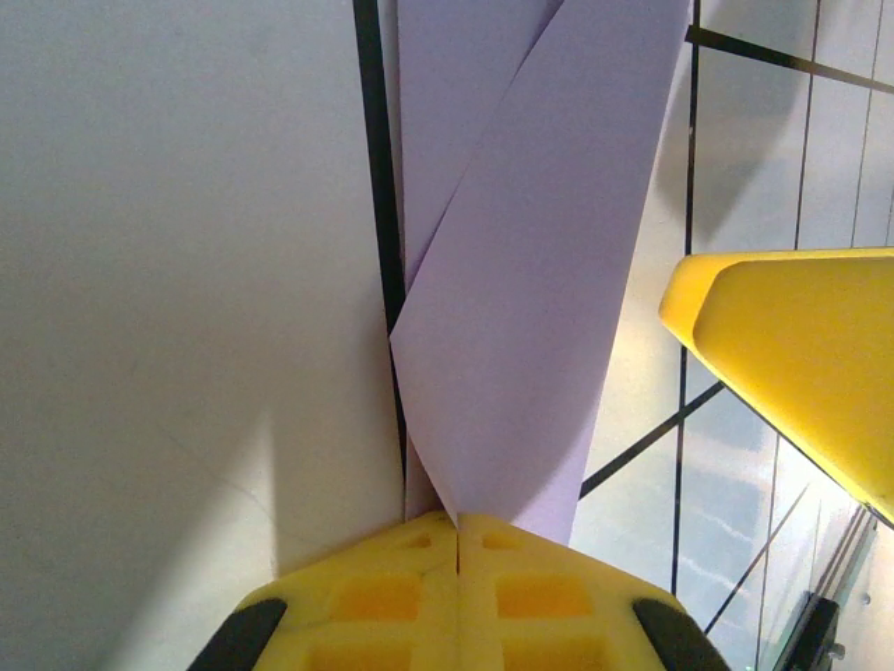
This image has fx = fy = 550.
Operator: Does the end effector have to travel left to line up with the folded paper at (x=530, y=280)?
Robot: No
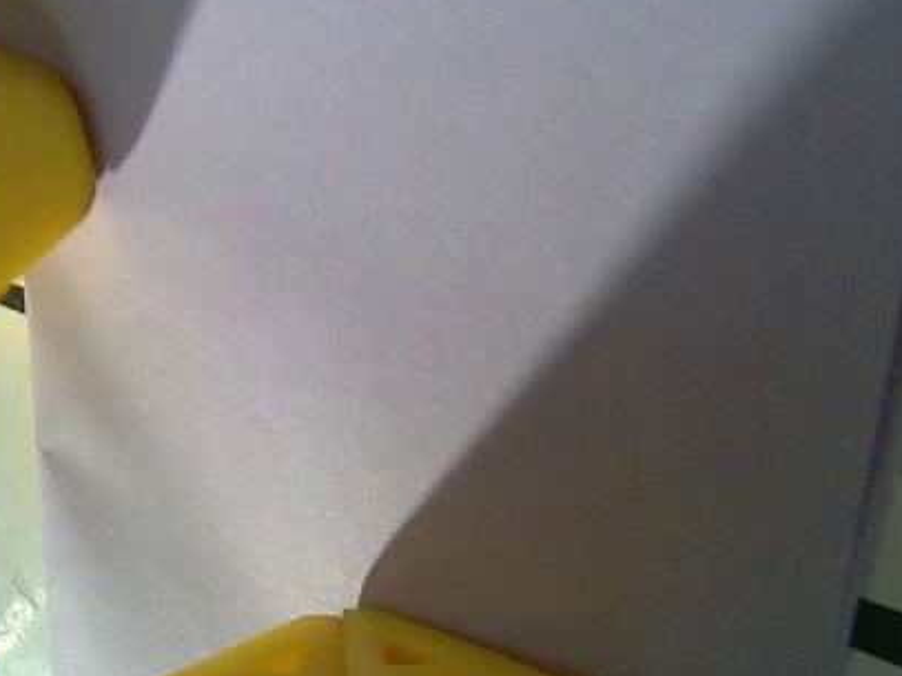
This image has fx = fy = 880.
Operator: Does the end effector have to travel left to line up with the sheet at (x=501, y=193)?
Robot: No
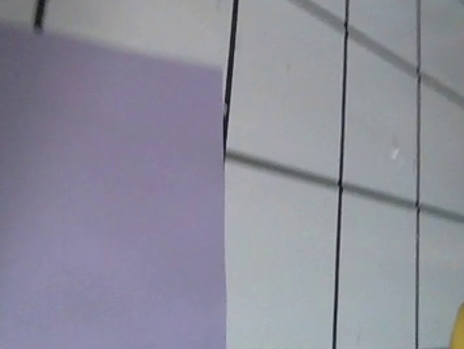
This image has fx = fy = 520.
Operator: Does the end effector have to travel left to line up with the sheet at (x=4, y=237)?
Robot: Yes
